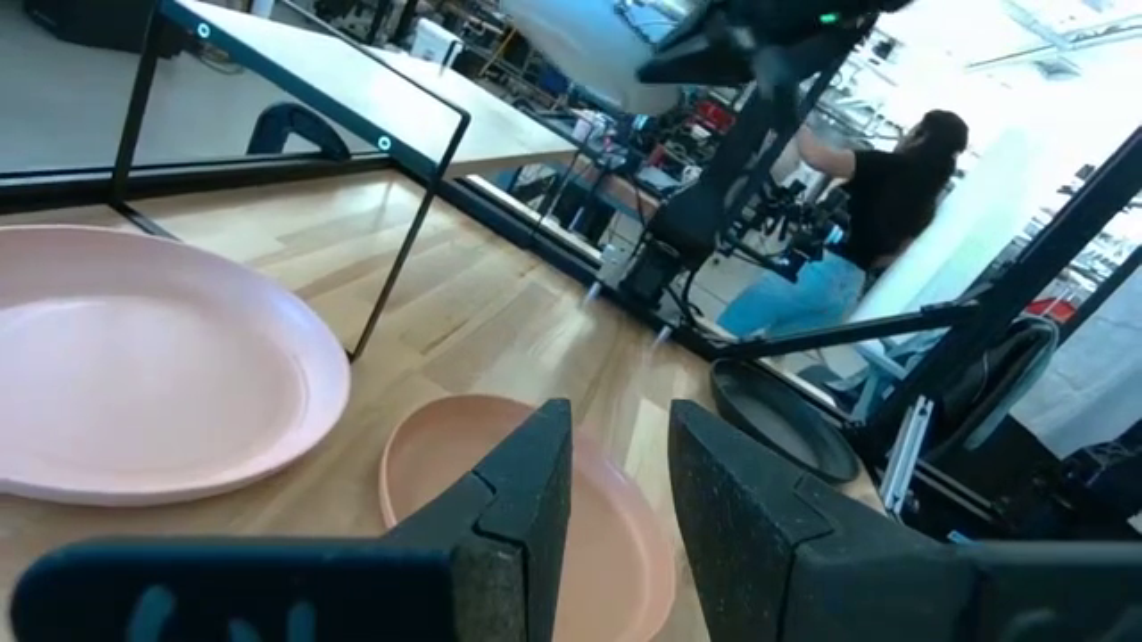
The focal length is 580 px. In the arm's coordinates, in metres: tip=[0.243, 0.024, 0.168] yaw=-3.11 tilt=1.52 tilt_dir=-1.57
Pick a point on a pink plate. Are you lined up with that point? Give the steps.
Pink plate: pixel (175, 366)
Spot straight below the gripper: below the picture
Offset right in the picture: about -0.160 m
Offset up in the picture: about 0.184 m
Picture right, in the arm's axes = (cos(yaw), sin(yaw)) = (cos(-3.11), sin(-3.11)) = (-1.000, -0.032)
Picture up, in the arm's axes = (-sin(yaw), cos(yaw)) = (0.032, -1.000)
Move = offset right * picture right + offset up * picture up = -0.160 * (-1.000, -0.032) + 0.184 * (0.032, -1.000) = (0.166, -0.179) m
Goal = tip + move = (0.243, 0.024) + (0.166, -0.179) = (0.409, -0.155) m
Distance to move = sqrt(0.166^2 + (-0.179)^2) = 0.244 m
Lined up (within 0.02 m)? 0.244 >= 0.02, so no
